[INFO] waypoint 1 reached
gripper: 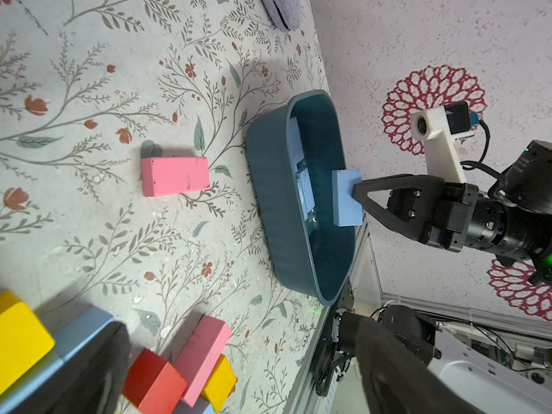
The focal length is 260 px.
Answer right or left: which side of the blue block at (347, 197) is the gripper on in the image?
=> left
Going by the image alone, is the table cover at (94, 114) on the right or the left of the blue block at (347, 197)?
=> left
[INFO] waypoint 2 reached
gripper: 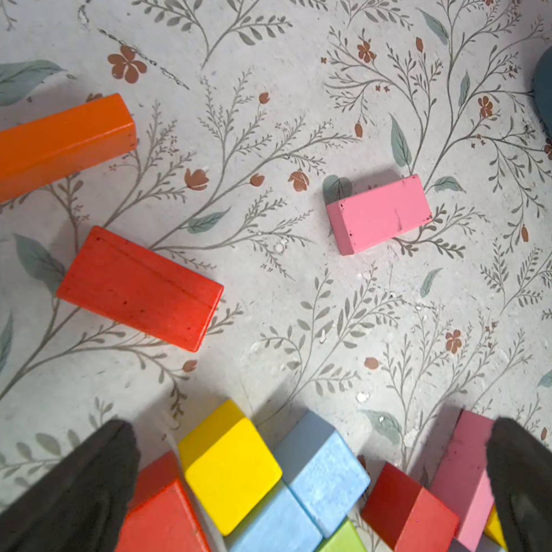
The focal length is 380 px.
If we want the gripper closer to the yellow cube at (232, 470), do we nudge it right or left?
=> left
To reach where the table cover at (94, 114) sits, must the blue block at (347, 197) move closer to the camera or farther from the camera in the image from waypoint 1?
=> closer
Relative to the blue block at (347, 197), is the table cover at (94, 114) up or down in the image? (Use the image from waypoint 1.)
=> up
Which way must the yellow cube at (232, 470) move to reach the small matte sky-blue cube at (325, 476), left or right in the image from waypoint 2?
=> right
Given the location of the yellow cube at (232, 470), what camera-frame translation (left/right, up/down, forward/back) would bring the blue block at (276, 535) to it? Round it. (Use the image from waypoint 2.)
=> 1 inch to the left, then 1 inch up, then 0 inches back
